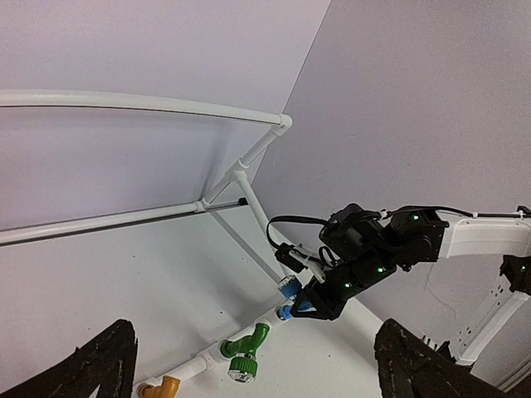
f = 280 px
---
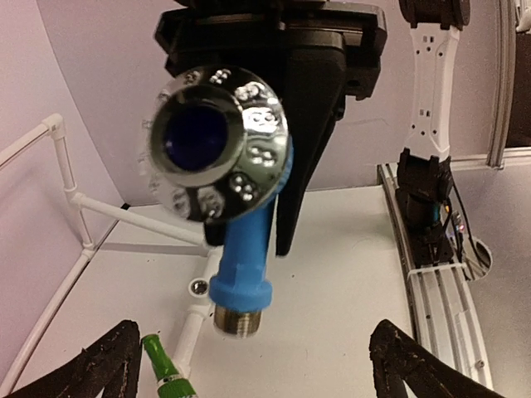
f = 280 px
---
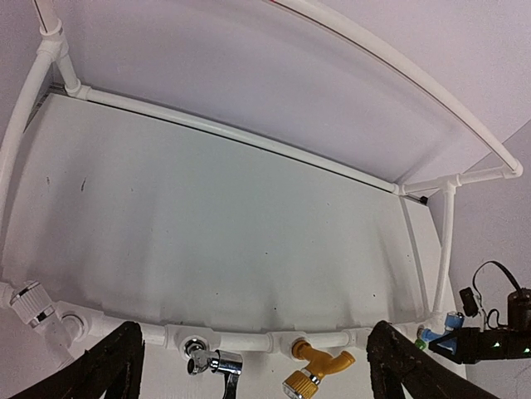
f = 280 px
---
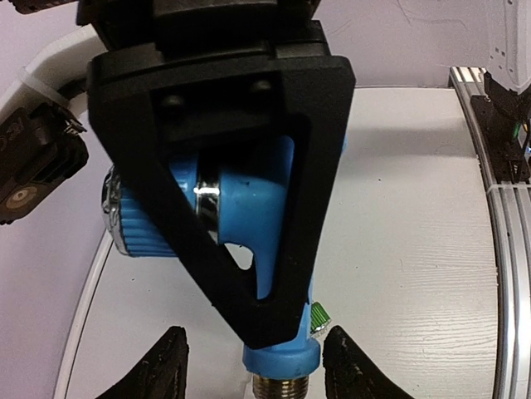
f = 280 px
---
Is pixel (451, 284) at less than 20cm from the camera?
no
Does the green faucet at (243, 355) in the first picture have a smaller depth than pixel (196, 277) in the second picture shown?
yes
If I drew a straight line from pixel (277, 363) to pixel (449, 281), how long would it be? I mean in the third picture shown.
about 62.5cm
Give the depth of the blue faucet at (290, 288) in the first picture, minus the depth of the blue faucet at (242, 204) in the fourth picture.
39.1cm
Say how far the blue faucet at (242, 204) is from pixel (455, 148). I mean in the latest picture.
about 48.9cm
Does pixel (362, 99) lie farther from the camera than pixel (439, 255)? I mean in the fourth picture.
yes
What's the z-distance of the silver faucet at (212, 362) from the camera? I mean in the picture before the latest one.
about 26.8cm
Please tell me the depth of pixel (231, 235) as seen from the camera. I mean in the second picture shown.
about 9.4cm
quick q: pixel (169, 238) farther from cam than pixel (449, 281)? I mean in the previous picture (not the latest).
no
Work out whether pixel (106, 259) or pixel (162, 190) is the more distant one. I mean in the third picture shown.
pixel (162, 190)
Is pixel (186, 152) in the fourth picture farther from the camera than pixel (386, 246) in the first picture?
no
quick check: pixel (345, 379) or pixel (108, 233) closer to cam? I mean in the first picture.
pixel (345, 379)
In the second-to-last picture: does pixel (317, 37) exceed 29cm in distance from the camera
yes
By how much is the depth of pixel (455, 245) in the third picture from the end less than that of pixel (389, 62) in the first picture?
24.6cm
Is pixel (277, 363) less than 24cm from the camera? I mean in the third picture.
no
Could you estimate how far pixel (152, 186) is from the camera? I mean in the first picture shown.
about 69.4cm
